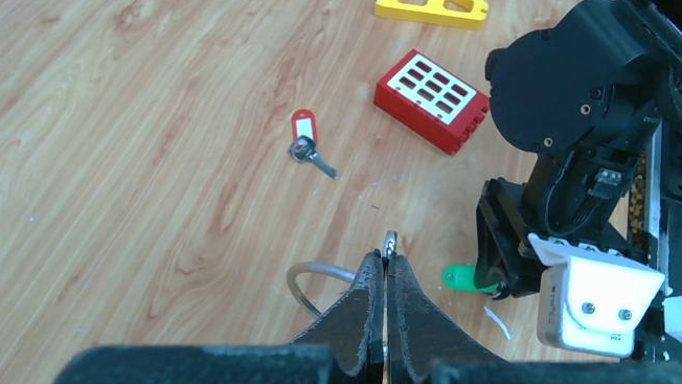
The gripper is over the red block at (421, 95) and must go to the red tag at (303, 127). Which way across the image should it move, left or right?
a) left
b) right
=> a
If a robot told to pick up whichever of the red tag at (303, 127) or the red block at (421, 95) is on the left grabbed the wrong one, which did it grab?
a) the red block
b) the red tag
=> a
